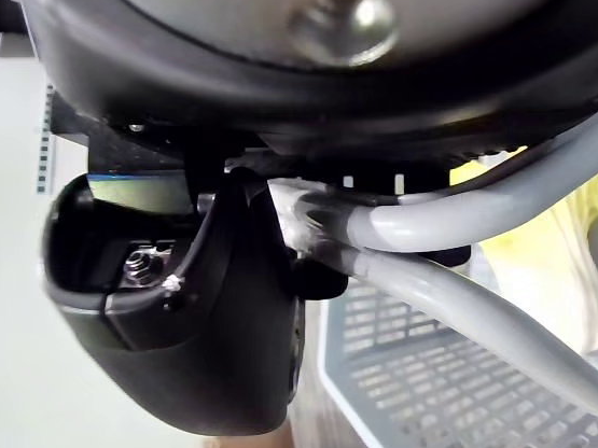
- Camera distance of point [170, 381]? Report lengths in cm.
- 6.4 cm.
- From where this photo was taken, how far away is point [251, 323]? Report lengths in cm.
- 6.9 cm.
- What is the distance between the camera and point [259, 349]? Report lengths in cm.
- 7.3 cm.
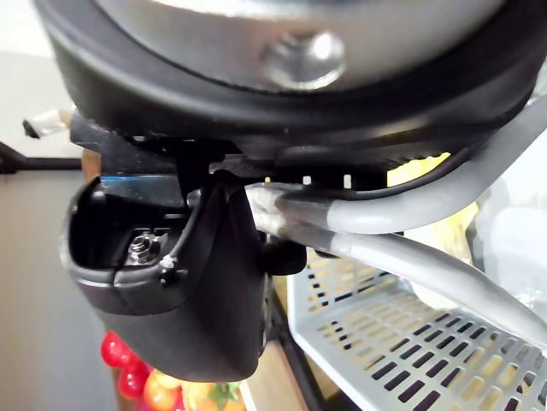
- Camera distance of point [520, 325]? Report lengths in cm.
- 7.2 cm.
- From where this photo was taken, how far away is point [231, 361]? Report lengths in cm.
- 7.3 cm.
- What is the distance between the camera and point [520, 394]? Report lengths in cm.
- 19.3 cm.
